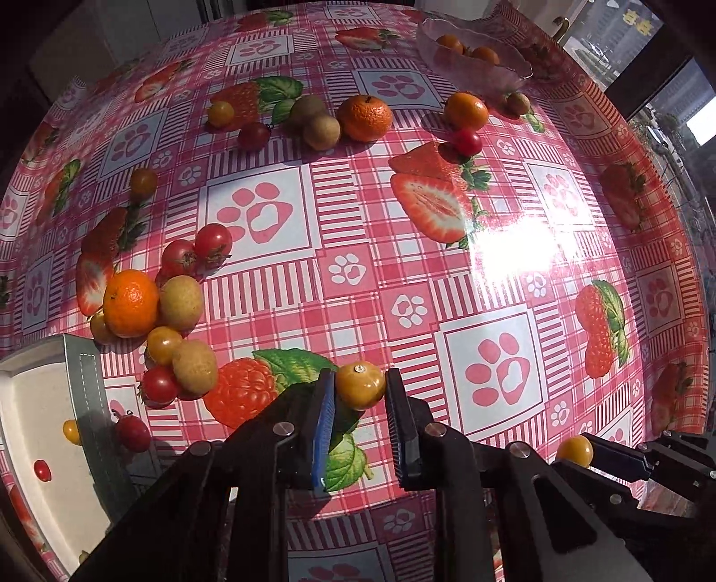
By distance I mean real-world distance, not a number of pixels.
Calculate the distance from point (458,118) to point (243,412). Answer: Approx. 25.1 centimetres
Calculate the distance from point (218,237) to point (449,155). Answer: Approx. 16.9 centimetres
Calculate the distance from point (442,396) to point (479,87). Answer: Approx. 29.3 centimetres
If I'm looking through this camera, how far away is point (458,118)? Answer: Approx. 17.1 centimetres
